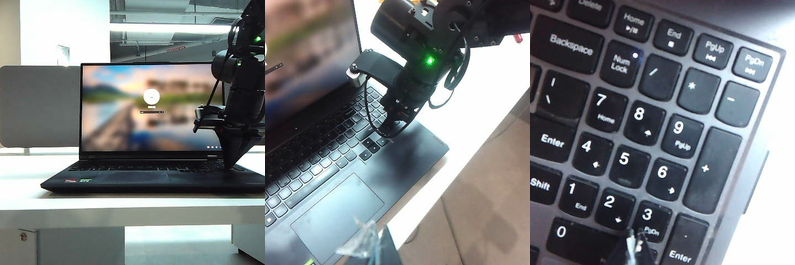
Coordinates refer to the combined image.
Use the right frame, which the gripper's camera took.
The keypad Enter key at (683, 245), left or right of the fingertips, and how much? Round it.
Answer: right: 2 centimetres
